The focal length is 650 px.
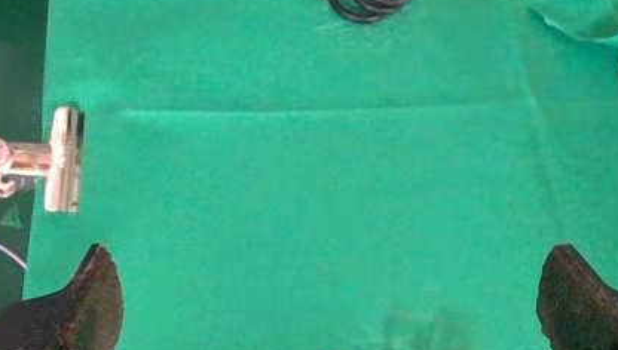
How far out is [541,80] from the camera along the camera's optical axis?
486 mm

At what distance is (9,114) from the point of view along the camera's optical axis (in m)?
0.42

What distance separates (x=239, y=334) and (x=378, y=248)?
101mm

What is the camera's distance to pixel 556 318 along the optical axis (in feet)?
0.46

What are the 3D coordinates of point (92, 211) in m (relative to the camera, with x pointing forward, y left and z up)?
(0.392, 0.133, -0.022)

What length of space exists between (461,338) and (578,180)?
0.15 m

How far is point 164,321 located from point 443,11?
0.31 m

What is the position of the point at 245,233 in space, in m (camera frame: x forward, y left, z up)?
(0.398, 0.039, -0.037)

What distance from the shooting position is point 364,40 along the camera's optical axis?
484 mm

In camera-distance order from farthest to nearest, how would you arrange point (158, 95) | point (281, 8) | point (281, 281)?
point (281, 8) → point (158, 95) → point (281, 281)

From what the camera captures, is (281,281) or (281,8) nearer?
(281,281)

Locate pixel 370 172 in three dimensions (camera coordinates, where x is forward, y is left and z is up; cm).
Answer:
(42.9, -4.0, 0.1)

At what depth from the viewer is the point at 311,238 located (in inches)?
15.81

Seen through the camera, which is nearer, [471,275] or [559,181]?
[471,275]

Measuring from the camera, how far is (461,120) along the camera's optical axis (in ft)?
1.51

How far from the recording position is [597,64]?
500 mm

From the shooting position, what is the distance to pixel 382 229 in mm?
410

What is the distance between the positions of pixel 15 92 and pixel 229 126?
145 millimetres

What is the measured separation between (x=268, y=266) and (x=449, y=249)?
11.4 centimetres

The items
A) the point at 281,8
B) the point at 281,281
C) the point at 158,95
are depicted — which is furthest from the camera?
the point at 281,8

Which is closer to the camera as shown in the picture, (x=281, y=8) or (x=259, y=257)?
(x=259, y=257)

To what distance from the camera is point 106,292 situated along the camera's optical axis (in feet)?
0.42

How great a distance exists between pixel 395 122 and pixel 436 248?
3.75 inches
